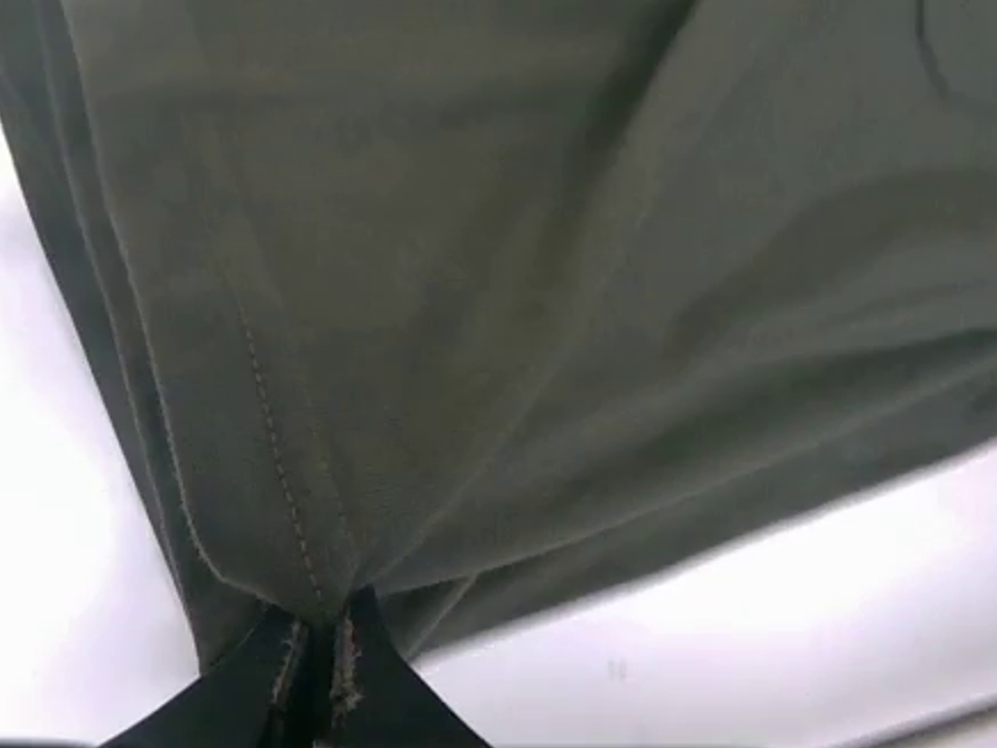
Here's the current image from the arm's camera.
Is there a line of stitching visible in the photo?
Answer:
Yes, there is.
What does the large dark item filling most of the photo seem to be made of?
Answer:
It seems to be made of soft woven fabric.
How far is the stitched hem seen at (286, 451) in front of your fingers, counting only the direction they point? Measure in inches. Roughly is fine. Say it as you would aloud.
Answer:
Three inches.
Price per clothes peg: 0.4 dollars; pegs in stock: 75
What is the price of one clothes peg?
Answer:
0.4 dollars
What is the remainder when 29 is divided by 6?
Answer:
5
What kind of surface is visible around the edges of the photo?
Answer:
A plain, bright white surface is visible around the edges.
Is the stitched hem seen at (286, 451) located at the right of the gripper, in this picture? (yes/no)
Answer:
No.
